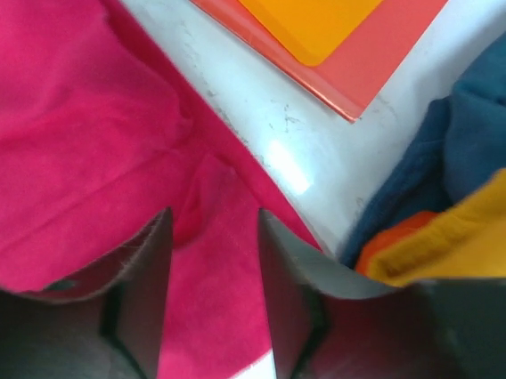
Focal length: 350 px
From the fingertips, how far forward (along the gripper axis) is the red cloth @ (x=73, y=133)? Use a full sentence.
Along the tool axis, the red cloth @ (x=73, y=133) sits beyond the tool tip by 4.0 cm.
Find the left/right offset of the red cloth @ (x=73, y=133) relative to the tips of the gripper. Use a full sentence.
To line the gripper up with the red cloth @ (x=73, y=133), it needs to move 6.7 cm left.
